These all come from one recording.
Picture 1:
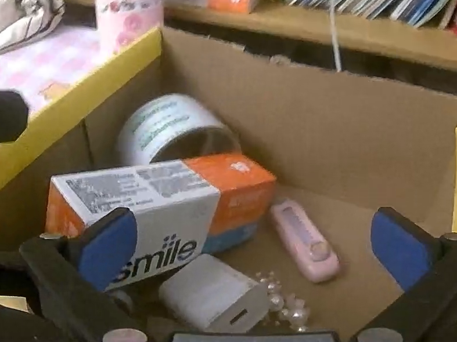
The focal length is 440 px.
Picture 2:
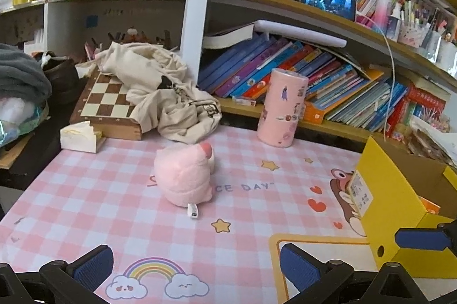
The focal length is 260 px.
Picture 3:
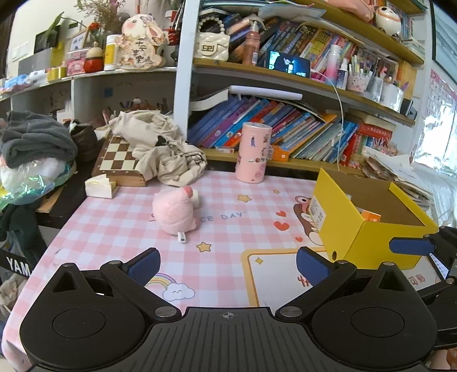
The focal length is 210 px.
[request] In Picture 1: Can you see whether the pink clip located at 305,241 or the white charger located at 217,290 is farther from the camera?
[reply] The pink clip sits farther back.
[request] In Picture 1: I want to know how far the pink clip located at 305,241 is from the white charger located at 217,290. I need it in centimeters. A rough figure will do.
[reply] Somewhere around 8 centimetres.
